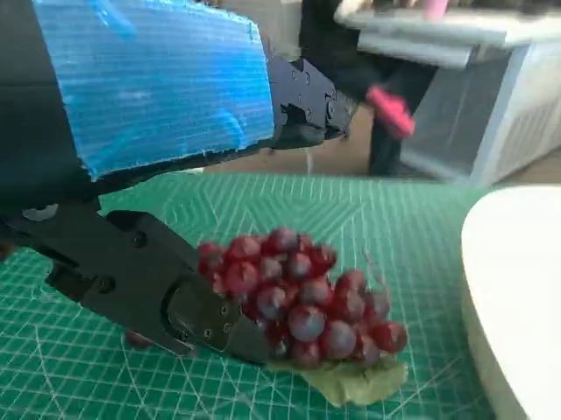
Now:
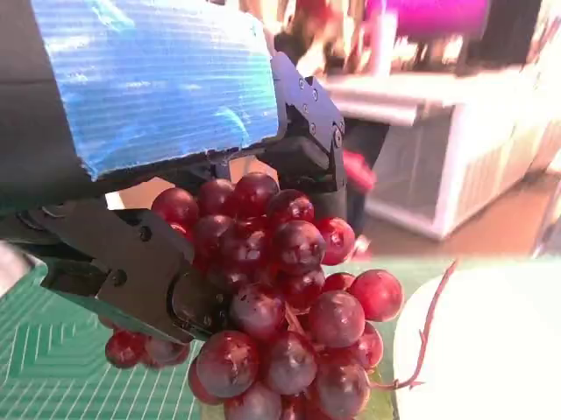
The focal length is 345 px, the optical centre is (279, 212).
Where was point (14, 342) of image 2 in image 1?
hidden
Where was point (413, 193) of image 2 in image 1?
[452, 145]
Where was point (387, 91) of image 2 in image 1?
[439, 29]
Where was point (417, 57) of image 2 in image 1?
out of view
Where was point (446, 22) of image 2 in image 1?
out of view
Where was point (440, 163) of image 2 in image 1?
[487, 113]
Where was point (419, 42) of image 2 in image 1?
out of view
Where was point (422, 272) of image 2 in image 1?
[477, 199]
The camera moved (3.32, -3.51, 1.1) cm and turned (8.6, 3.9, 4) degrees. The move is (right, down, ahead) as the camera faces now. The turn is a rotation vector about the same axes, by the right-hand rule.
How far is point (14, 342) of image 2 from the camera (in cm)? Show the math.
Same point in image 1: hidden, so can't triangulate
Estimated depth ≈ 28.3 cm
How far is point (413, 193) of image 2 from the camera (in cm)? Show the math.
Same point in image 1: (452, 145)
Lens distortion: small
With the camera's turn undone = (452, 145) rotated by (-8.6, -3.9, -4) degrees = (417, 188)
Parallax in y = 188 − 193 = -5 px, too small to triangulate
Estimated depth ≈ 198.6 cm
